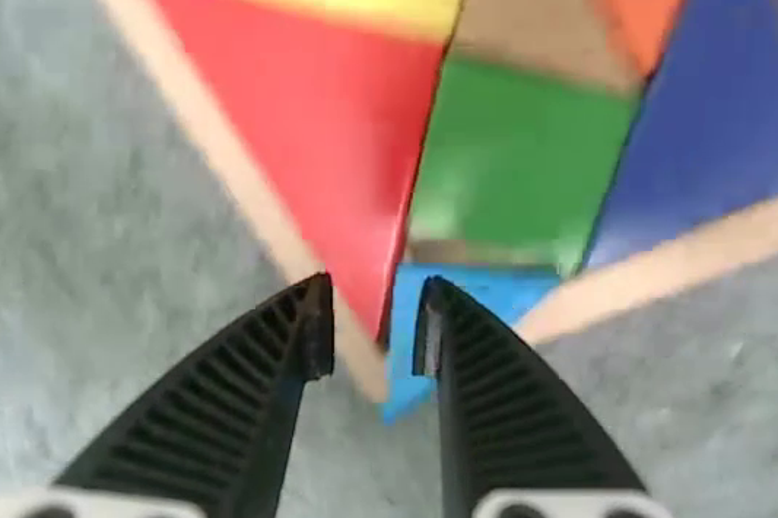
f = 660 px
[request] Across, is the green square bigger than 6 cm? Write 1 for yes and 0 for no.
[reply] 0
